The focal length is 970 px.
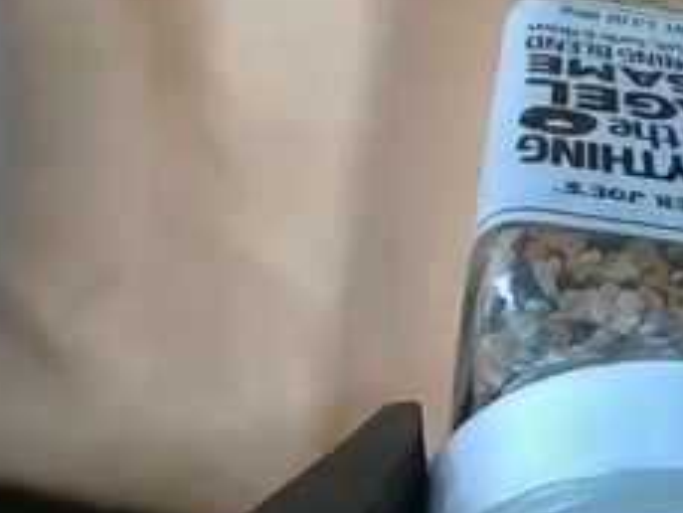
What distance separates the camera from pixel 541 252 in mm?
91

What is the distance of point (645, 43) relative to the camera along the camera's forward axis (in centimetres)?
13.0

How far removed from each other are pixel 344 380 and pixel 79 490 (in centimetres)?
8.9

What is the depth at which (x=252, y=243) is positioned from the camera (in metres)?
0.244

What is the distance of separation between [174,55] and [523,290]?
15.4 cm

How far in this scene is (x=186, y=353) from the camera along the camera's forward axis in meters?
0.262

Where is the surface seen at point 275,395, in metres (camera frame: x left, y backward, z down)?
(0.016, -0.263, 0.037)

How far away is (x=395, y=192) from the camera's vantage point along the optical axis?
0.230m

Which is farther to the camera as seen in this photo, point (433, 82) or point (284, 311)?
point (284, 311)

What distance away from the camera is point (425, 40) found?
0.213 m

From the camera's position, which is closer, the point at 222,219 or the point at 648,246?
the point at 648,246

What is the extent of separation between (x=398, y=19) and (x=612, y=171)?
0.120 m

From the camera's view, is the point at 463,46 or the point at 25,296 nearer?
the point at 463,46

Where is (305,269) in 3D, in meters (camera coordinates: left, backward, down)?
(0.008, -0.244, 0.003)

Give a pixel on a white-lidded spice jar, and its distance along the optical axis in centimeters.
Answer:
(651,249), 9.0 centimeters

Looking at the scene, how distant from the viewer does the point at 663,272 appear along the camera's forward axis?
3.46 inches

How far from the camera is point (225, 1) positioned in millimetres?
219

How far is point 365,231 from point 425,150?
2.6 cm
